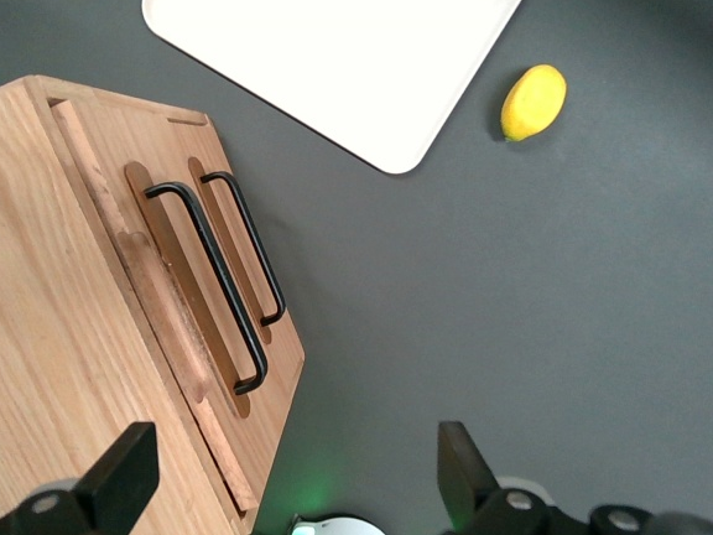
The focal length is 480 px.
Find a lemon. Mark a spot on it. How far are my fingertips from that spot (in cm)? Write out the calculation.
Where the fingertips would meet: at (293, 430), depth ≈ 15.5 cm
Lemon: at (535, 99), depth ≈ 50.7 cm
Forward = object depth − fingertip depth = 50.7 − 15.5 = 35.2 cm
Right of the fingertips ≈ 23.7 cm
Down from the fingertips ≈ -23.2 cm
Distance = √(forward² + right² + down²) = √(35.2² + 23.7² + (-23.2)²) = 48.4 cm
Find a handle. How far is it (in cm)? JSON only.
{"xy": [244, 387], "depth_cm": 36.4}
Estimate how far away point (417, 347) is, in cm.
63.7
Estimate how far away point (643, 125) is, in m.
0.540
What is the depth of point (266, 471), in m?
0.381
